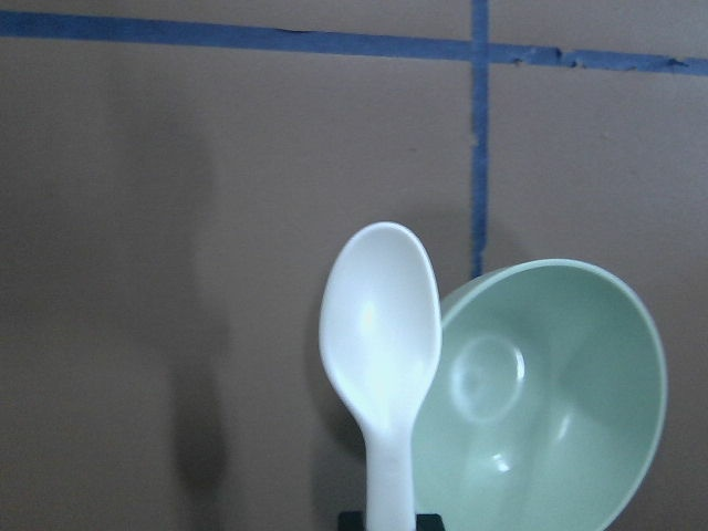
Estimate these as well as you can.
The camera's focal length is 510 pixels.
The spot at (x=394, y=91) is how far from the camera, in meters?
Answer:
Around 0.249 meters.
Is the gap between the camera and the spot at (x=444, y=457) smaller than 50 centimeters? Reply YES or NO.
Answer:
YES
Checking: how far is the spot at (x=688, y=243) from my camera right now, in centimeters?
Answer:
Somewhere near 30.9 centimeters.
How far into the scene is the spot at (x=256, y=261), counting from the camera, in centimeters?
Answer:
About 23.5 centimeters from the camera.
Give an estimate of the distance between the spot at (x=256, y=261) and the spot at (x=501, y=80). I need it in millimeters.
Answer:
Just about 156 millimeters.
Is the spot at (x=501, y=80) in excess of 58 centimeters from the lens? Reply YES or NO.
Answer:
NO
